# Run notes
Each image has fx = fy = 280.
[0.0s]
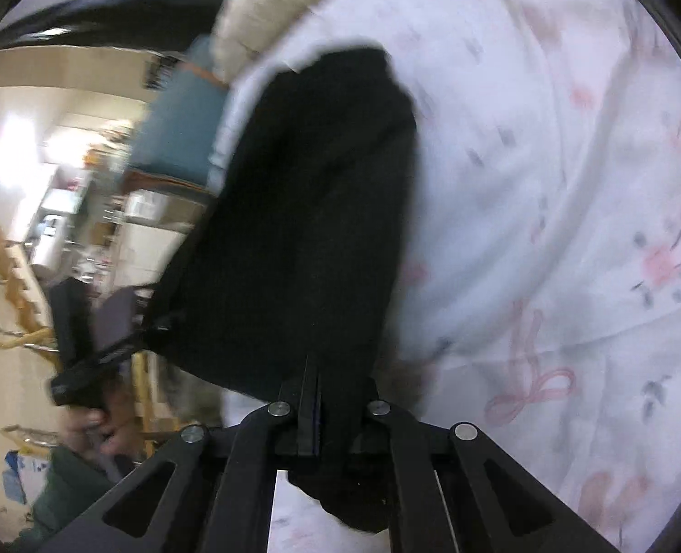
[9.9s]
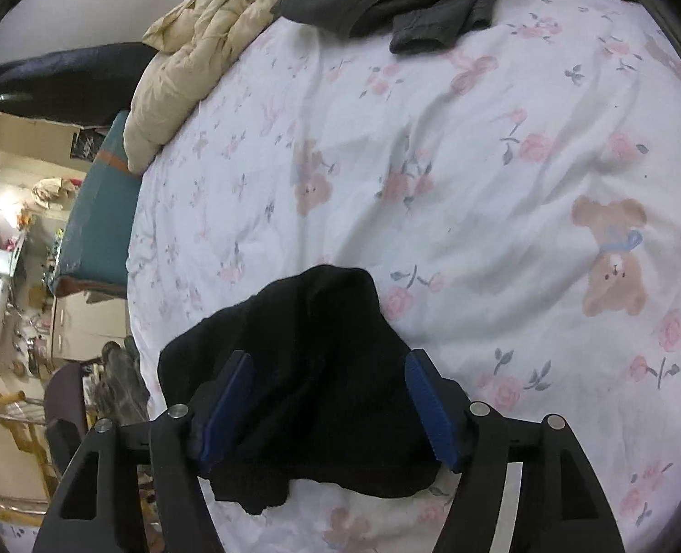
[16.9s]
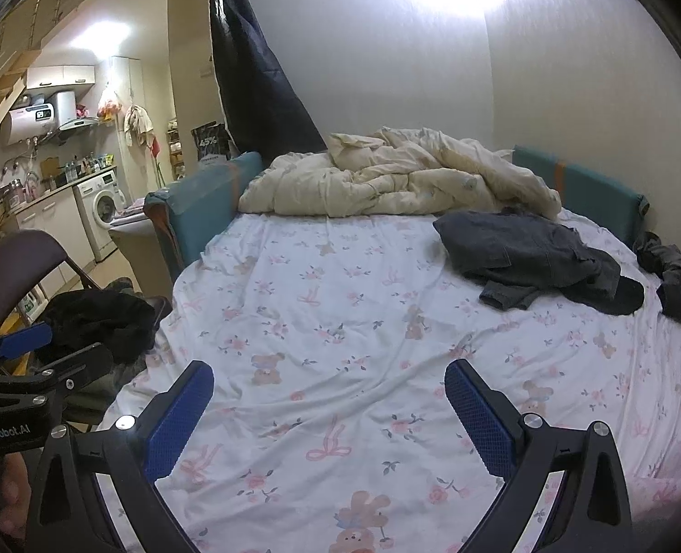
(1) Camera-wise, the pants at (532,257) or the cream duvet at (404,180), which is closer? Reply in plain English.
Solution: The pants sits closer.
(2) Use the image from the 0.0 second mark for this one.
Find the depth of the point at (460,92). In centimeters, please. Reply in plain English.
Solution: Estimated at 15.6 cm.
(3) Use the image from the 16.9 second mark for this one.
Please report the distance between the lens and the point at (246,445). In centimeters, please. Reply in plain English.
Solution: 26.3 cm, roughly.
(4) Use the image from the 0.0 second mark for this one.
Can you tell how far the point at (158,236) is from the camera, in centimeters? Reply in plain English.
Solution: The point at (158,236) sits about 224.4 cm away.
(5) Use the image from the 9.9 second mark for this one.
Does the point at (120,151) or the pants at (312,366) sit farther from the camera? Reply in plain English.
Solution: The point at (120,151) sits farther back.
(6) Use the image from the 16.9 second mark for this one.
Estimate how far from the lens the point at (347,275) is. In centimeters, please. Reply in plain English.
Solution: Roughly 57.8 cm from the viewpoint.
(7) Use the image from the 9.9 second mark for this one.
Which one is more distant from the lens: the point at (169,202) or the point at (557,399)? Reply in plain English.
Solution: The point at (169,202) is more distant.
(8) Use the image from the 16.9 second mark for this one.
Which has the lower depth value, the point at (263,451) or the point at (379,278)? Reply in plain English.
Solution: It looks like the point at (263,451) is nearer.
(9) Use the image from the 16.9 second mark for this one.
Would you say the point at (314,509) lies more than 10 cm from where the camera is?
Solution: Yes.
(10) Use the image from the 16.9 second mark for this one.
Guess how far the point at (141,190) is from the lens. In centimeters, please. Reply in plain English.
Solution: Somewhere near 251.0 cm.
